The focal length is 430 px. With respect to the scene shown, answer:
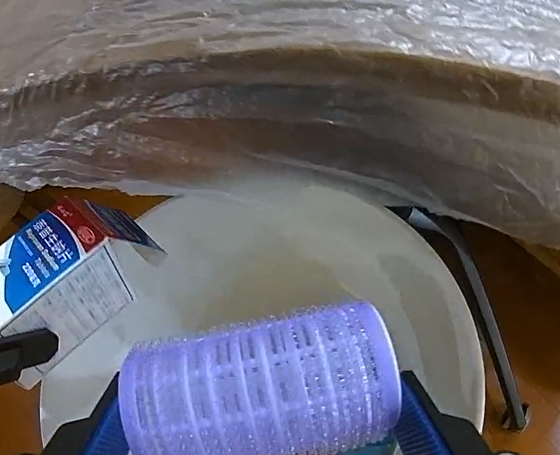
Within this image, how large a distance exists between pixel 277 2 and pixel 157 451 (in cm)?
12.8

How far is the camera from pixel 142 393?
9.1 cm

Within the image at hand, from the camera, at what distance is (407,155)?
104mm

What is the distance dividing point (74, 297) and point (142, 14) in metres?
0.112

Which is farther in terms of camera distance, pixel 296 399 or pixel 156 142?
pixel 156 142

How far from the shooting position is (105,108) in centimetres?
13.6

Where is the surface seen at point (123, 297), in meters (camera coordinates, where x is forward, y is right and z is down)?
(0.171, -0.067, 0.029)

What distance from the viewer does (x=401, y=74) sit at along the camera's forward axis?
0.315 ft

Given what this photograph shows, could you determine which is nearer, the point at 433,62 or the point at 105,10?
the point at 433,62

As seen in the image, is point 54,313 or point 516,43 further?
point 54,313

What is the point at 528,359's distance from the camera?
80.6cm

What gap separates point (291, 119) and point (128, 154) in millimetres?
63

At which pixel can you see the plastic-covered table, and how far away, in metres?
(427, 19), 0.098 metres

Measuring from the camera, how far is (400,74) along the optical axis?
9.6 centimetres

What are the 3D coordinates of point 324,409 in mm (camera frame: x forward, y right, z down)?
(92, 10, 42)

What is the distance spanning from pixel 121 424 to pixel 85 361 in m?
0.206

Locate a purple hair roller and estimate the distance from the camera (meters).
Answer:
(257, 389), 0.093 meters

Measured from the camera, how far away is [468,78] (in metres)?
0.089

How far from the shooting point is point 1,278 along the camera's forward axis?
0.140 m

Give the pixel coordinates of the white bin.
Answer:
(454,295)
